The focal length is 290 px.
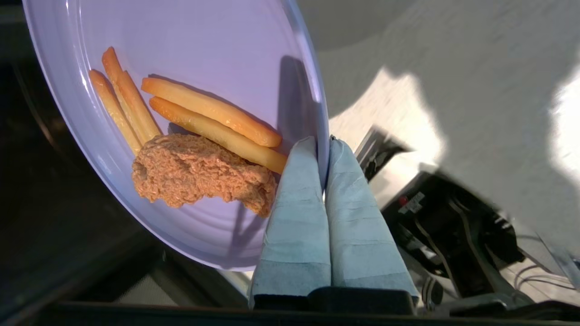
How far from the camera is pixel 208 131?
0.163 meters

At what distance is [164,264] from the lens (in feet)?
1.616

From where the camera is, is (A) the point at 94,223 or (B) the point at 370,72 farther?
(A) the point at 94,223

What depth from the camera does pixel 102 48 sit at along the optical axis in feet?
0.618

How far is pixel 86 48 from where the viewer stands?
191 millimetres

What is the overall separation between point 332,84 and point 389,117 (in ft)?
0.183

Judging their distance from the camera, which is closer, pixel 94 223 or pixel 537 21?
pixel 537 21

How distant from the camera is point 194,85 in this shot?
17.8 centimetres

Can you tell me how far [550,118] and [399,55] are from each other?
0.107m

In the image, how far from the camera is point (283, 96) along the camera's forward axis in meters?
0.150

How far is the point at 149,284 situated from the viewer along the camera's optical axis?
470 mm

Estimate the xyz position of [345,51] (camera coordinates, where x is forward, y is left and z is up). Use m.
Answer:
(0.234, -0.043, 0.092)

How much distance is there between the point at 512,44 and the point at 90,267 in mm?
560

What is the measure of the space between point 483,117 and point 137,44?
0.790 feet

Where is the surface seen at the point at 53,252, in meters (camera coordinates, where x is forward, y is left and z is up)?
(0.427, 0.354, -0.130)

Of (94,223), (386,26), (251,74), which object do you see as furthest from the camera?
(94,223)

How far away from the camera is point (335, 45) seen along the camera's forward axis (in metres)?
0.236

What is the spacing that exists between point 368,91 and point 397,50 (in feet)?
0.125

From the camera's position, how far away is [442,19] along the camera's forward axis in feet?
0.632

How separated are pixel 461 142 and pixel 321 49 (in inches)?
5.29

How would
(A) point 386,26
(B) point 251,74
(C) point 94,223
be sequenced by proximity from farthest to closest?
(C) point 94,223, (A) point 386,26, (B) point 251,74

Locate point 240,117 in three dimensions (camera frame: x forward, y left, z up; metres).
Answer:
(0.158, 0.028, 0.026)
